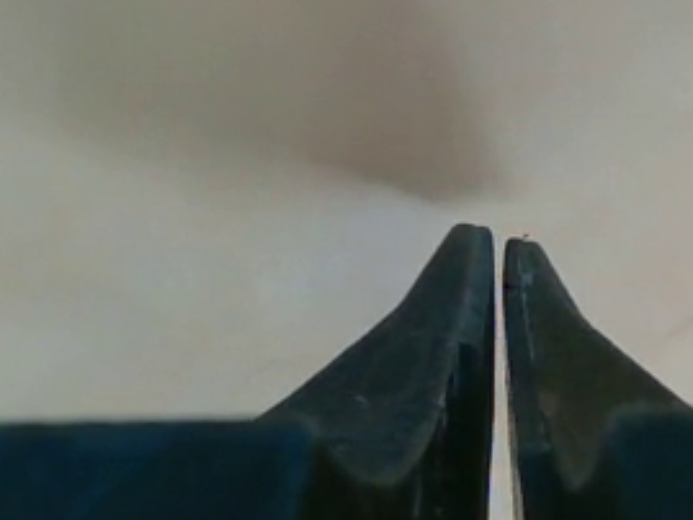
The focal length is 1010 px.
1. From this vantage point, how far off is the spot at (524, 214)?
17.2 cm
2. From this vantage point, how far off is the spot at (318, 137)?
15.7 cm
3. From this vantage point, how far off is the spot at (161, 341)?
17.2 cm
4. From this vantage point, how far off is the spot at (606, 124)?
16.5 cm
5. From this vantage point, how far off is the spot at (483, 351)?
9.9 cm
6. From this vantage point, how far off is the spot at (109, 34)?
14.3 cm
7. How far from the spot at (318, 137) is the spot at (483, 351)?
6.7 cm
